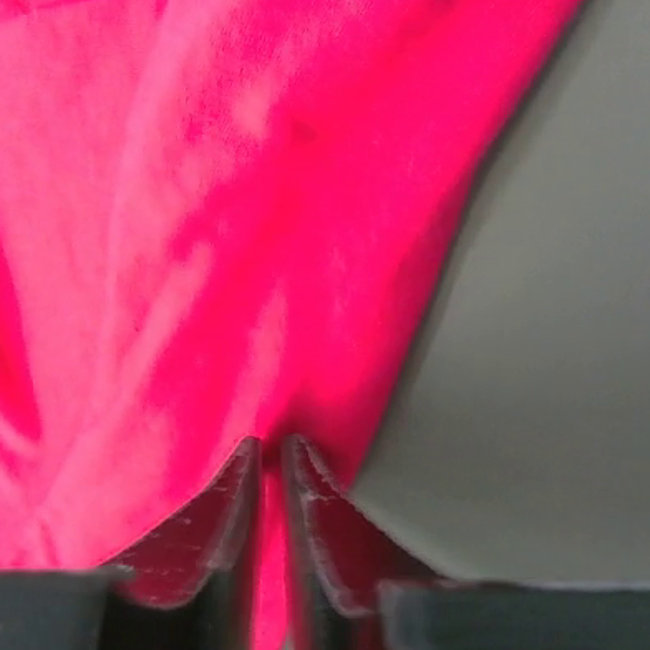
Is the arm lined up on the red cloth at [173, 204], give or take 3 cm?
no
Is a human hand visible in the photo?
No, there isn't one.
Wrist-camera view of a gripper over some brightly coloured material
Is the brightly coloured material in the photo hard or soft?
Soft
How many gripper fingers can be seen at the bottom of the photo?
There are two gripper fingers.
